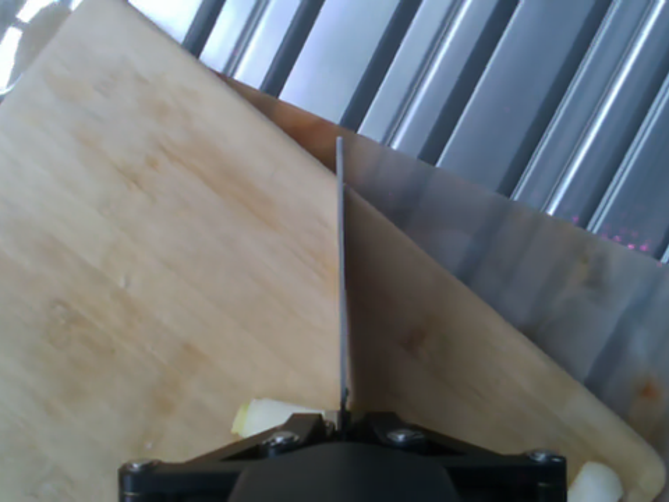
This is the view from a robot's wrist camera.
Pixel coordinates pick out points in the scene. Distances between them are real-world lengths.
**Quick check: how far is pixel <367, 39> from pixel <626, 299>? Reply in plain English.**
Close to 0.172 metres.

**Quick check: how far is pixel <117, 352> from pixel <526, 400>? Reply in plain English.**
Close to 0.184 metres.

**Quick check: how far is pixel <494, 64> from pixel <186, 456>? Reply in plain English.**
Close to 0.227 metres.

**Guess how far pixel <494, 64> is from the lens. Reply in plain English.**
Roughly 0.289 metres.

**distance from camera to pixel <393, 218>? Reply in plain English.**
That's 0.294 metres.

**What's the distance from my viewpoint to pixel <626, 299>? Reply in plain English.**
That's 0.296 metres.

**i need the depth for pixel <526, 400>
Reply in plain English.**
That's 0.283 metres.

